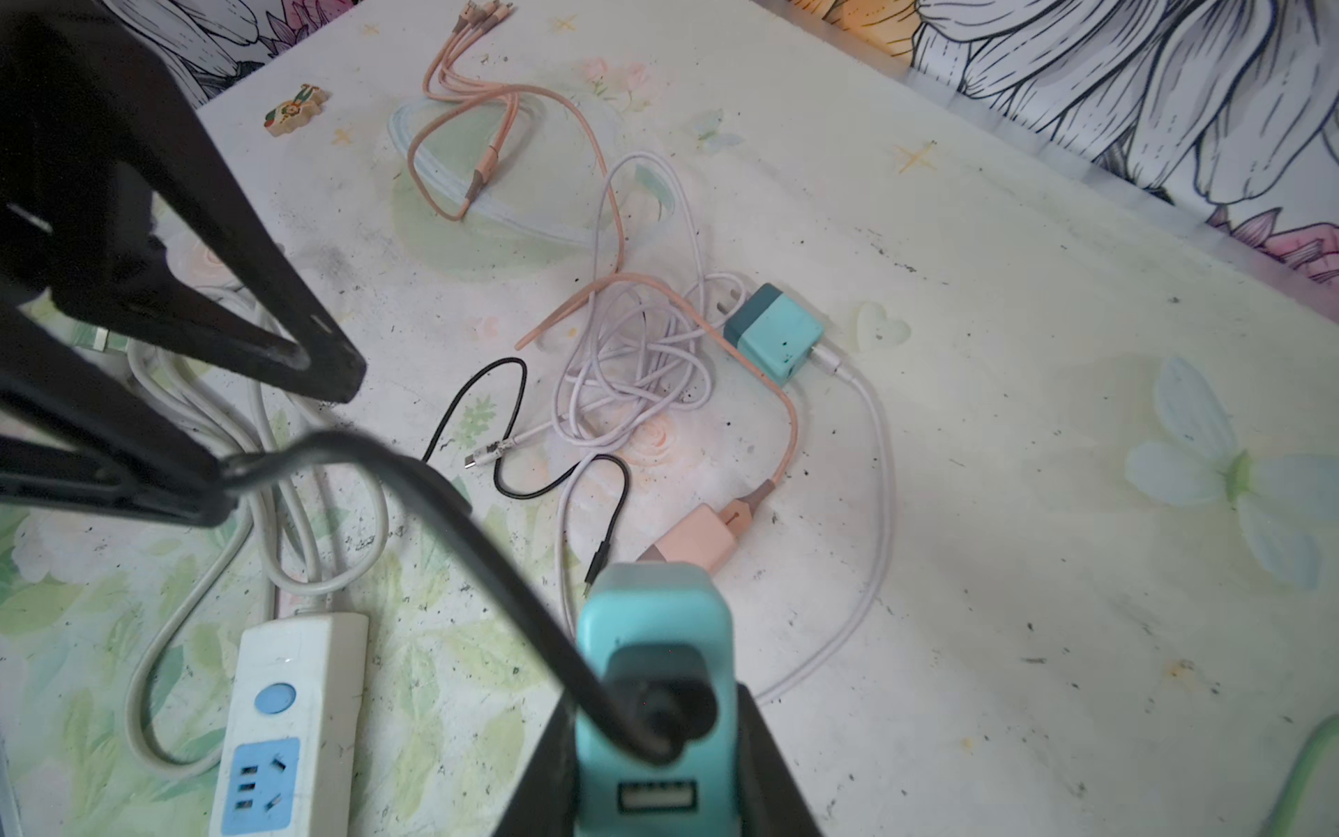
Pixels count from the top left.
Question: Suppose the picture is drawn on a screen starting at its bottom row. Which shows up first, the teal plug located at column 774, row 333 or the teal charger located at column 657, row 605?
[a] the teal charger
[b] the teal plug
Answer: a

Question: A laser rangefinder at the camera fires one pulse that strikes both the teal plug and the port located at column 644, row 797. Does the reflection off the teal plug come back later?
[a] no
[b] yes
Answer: b

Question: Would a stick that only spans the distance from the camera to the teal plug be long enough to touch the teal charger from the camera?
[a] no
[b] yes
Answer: b

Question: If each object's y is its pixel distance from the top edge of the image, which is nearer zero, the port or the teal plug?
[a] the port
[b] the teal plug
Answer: b

